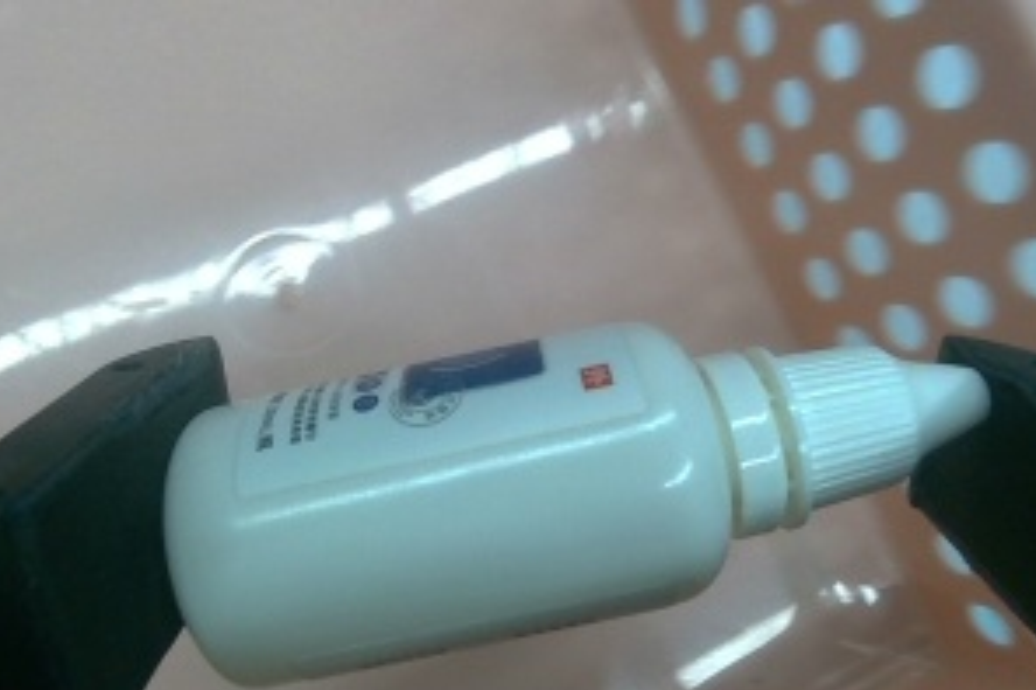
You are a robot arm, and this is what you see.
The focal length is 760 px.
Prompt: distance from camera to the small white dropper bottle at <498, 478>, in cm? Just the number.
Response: 7.1

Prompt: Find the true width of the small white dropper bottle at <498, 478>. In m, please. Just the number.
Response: 0.030

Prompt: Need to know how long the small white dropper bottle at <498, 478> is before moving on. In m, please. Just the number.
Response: 0.086

